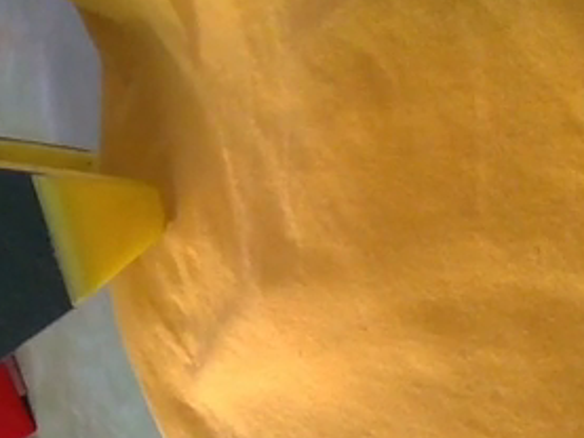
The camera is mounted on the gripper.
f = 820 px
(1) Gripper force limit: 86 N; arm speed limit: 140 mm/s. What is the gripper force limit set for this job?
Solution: 86 N
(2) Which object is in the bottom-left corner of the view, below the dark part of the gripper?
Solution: A red object
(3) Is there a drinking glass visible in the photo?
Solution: No, there is no drinking glass visible.
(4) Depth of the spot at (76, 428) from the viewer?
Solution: Maybe 15.8in.
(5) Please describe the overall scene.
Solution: A creased, fabric-like orange-yellow material fills most of the view. A yellow-tipped gripper with a dark section reaches in from the left and appears to meet the material. A pale grey surface and a small part of a red object are visible along the left side.
